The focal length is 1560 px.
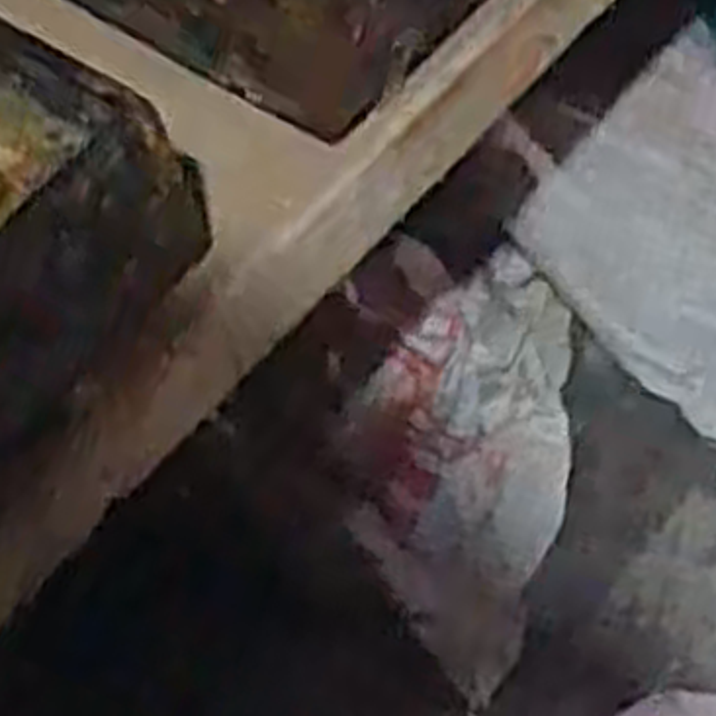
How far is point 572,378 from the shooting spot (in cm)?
177.0

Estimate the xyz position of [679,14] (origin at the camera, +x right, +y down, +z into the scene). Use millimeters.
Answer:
(418, -446, 2007)

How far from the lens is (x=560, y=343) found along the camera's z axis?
178.0 centimetres

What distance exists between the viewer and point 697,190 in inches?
71.01

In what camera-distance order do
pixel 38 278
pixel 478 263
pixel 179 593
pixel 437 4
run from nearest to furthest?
pixel 38 278 < pixel 437 4 < pixel 179 593 < pixel 478 263

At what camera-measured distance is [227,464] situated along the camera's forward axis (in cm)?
164.2

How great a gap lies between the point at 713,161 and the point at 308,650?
2.410 ft

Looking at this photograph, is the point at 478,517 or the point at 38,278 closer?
the point at 38,278

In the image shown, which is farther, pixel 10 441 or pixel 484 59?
pixel 484 59

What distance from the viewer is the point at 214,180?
1056 millimetres

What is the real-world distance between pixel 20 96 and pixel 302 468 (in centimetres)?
78.6

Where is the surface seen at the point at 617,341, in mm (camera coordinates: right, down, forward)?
(296, -19, 1777)

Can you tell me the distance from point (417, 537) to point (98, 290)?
0.824 meters

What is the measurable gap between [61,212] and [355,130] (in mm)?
233

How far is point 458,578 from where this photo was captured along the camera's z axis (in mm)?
1664

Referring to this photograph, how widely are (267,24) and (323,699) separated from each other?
2.656ft

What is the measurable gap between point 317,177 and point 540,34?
22.8 cm

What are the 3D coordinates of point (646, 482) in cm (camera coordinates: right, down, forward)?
(31.6, 13.6, 170.6)

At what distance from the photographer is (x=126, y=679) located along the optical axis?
154.5 cm

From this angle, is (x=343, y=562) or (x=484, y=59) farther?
(x=343, y=562)

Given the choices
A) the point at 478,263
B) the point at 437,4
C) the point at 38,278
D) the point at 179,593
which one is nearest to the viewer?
the point at 38,278

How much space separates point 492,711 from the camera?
1608 mm

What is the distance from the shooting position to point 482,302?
5.766 ft
